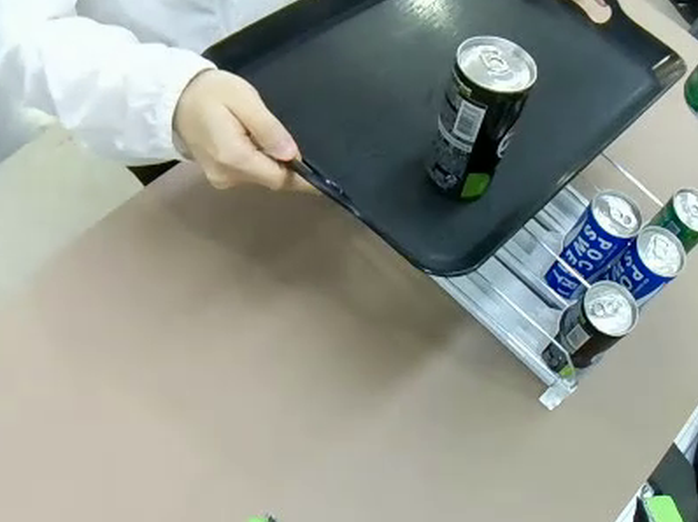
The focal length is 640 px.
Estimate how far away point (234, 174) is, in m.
0.46
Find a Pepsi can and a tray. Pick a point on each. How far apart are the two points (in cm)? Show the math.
Pepsi can: pixel (607, 225), depth ≈ 54.5 cm
Tray: pixel (349, 63), depth ≈ 56.5 cm
Difference in the image plane ≈ 28.4 cm
Depth difference = 56.5 − 54.5 = 2.0 cm
Distance = √(difference in the image plane² + depth difference²) = √(28.4² + 2.0²) = 28.5 cm
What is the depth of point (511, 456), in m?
0.60
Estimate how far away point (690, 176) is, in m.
0.78
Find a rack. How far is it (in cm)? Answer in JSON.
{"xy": [509, 296], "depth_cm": 65.6}
